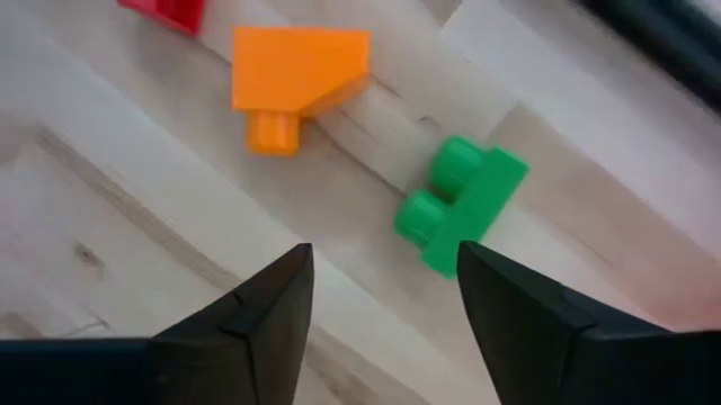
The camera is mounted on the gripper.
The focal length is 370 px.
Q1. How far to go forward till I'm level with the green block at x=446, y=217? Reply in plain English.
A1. Depth-wise, along the approach, the green block at x=446, y=217 lies in front of the fingers by 6.3cm.

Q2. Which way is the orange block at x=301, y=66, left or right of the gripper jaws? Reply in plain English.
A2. The orange block at x=301, y=66 lies to the gripper's left.

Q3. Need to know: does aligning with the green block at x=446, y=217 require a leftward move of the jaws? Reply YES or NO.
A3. NO

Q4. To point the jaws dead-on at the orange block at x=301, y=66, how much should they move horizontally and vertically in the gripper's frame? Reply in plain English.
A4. To center the orange block at x=301, y=66 on the tool axis, the gripper moves 3.7cm left and 5.4cm up.

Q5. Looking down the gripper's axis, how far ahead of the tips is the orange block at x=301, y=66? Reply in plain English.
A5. Along the gripper's pointing direction, the orange block at x=301, y=66 lies ahead of the fingertips by 8.2cm.

